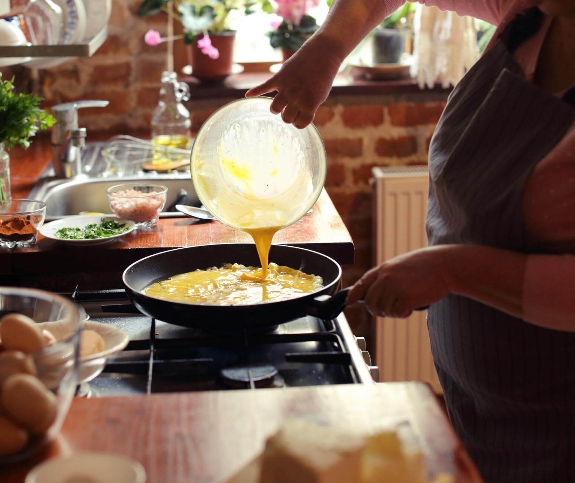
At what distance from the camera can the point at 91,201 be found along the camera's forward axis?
2258mm

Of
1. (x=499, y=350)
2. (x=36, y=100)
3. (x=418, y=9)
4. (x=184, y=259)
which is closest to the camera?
(x=499, y=350)

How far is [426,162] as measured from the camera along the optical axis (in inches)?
113

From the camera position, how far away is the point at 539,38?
115 centimetres

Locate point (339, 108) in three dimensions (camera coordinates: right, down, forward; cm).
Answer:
(20, -51, 280)

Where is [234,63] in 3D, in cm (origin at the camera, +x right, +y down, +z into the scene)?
(-22, -75, 307)

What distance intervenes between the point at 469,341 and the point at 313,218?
2.44 ft

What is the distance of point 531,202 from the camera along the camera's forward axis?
1.04 meters

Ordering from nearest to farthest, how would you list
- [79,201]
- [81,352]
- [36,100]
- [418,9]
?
[81,352]
[36,100]
[79,201]
[418,9]

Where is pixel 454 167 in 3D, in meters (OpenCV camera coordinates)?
(0.27, -0.12, 1.16)

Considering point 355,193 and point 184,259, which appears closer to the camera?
point 184,259

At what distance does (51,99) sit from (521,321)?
2242mm

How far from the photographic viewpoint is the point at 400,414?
2.77 feet

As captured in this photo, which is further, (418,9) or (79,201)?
(418,9)

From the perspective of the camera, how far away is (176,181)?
2261mm

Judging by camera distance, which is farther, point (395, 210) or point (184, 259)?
point (395, 210)

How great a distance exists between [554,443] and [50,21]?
5.81ft

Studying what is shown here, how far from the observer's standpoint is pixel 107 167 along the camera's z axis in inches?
94.0

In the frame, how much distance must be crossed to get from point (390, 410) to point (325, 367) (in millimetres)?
255

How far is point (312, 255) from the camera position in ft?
4.77

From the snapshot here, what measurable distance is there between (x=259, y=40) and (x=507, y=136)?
2.18m

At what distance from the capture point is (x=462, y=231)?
1153 mm

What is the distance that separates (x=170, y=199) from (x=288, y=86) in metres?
1.07
